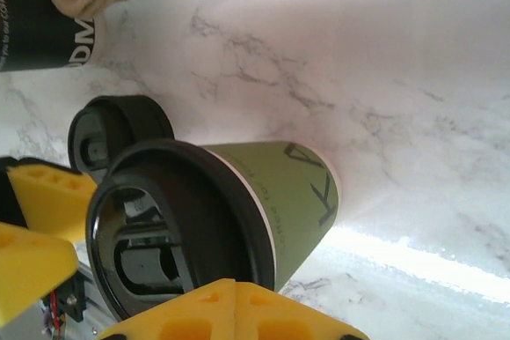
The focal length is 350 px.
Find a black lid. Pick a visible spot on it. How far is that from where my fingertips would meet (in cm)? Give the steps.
Where the fingertips would meet: pixel (235, 298), depth ~ 9.3 cm
Black lid: pixel (112, 122), depth ~ 25.8 cm
Forward = object depth - fingertip depth = 25.8 - 9.3 = 16.5 cm
Right of the fingertips ~ -9.0 cm
Down from the fingertips ~ -6.7 cm
Distance = sqrt(forward**2 + right**2 + down**2) = sqrt(16.5**2 + (-9.0)**2 + (-6.7)**2) = 20.0 cm
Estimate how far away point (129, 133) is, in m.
0.259
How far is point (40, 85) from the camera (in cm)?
41.3
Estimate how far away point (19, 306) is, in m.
0.143
